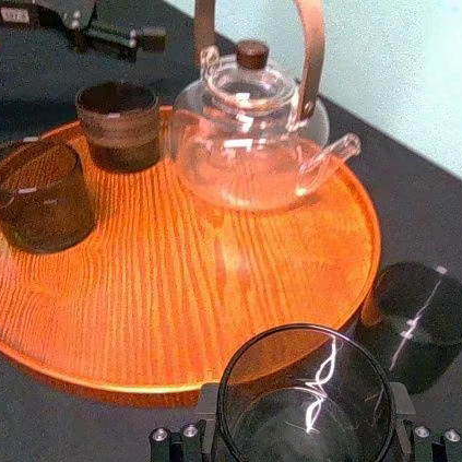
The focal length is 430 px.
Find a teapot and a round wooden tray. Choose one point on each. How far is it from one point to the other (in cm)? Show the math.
Teapot: at (249, 150), depth ≈ 33.6 cm
Round wooden tray: at (135, 316), depth ≈ 29.1 cm
Difference across the image ≈ 14.5 cm
Depth difference = 33.6 - 29.1 = 4.5 cm
Straight-line distance = sqrt(difference across the image^2 + depth difference^2) = sqrt(14.5^2 + 4.5^2) = 15.2 cm
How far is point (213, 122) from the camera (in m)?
0.339
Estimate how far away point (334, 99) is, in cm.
56.9
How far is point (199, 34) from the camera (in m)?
0.358
